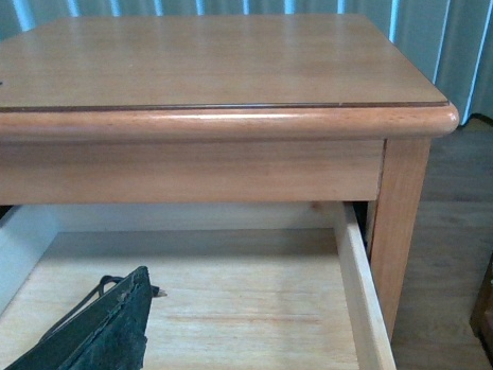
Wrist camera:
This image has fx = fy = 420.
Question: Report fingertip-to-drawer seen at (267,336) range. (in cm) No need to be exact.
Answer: 30 cm

